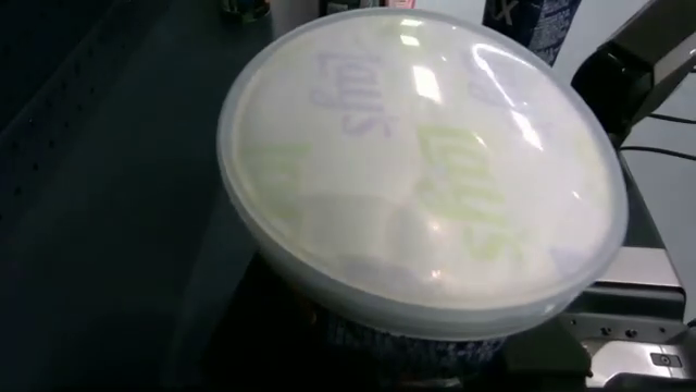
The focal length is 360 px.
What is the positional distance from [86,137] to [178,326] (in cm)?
21.6

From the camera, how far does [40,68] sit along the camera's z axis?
12.22 inches

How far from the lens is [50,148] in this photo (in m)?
0.319

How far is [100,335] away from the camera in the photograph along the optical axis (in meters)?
0.235

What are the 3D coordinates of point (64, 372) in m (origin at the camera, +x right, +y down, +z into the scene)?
(-0.176, 0.104, 0.222)

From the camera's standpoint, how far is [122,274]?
0.259 metres

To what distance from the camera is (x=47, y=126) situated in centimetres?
31.7

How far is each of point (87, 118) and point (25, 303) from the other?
0.195 m

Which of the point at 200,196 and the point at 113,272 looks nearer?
the point at 113,272

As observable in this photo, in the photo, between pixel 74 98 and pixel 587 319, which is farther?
pixel 587 319

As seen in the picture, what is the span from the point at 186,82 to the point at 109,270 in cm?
22.3

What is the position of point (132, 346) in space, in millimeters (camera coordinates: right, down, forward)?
(-140, 92, 232)

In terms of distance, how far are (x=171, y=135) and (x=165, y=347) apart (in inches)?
7.83

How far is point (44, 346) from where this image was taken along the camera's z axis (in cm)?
22.9

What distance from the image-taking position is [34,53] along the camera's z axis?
30.4 cm

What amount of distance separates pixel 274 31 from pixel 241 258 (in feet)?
1.051

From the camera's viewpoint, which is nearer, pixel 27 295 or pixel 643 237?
pixel 27 295

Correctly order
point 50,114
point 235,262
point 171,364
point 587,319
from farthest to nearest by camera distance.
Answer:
point 587,319, point 50,114, point 235,262, point 171,364

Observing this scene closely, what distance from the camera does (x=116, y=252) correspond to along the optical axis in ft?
0.882

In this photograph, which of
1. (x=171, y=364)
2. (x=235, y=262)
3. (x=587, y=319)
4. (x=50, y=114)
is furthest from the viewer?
(x=587, y=319)

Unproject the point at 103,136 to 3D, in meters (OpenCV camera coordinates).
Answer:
(-0.230, -0.064, 0.335)

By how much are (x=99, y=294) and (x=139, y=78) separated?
0.247m

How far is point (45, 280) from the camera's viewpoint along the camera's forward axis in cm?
25.4
